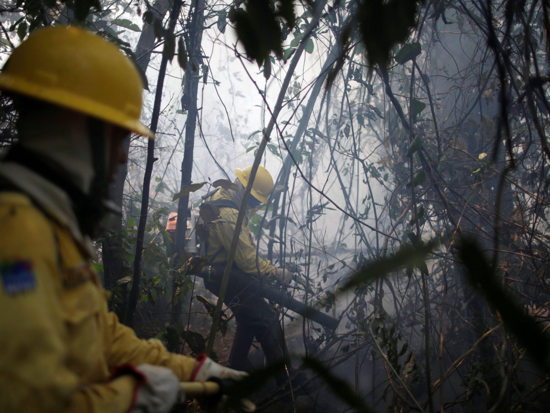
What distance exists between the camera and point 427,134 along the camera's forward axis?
164 inches

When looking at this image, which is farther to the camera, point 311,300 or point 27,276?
point 311,300

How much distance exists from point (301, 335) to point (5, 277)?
15.3ft

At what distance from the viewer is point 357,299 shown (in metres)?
4.14

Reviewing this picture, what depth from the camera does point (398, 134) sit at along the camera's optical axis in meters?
4.33

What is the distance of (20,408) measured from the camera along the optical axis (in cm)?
55

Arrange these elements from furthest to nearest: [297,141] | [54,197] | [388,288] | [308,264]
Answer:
1. [388,288]
2. [297,141]
3. [308,264]
4. [54,197]

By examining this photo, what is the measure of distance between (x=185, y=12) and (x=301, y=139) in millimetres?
4226

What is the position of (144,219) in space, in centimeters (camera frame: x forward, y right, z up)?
(196, -78, -8)

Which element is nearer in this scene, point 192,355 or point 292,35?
point 192,355

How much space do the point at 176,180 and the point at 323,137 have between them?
4.21 meters

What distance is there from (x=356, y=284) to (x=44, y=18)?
238 centimetres

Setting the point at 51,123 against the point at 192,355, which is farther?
the point at 192,355

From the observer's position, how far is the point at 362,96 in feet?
16.5

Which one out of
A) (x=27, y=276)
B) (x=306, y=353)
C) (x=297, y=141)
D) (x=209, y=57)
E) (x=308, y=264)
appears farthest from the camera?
(x=297, y=141)

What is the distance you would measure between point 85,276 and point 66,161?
29 centimetres

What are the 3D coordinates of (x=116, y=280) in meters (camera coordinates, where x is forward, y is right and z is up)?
(2.99, -1.46, -0.68)

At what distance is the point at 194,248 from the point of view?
395 centimetres

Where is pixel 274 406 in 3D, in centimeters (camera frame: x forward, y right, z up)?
(292, -1, -176)

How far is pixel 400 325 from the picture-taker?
152 inches

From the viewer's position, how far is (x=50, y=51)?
0.83 m

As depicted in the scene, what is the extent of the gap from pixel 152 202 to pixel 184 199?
284 centimetres

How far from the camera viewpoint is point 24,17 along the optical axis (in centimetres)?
200
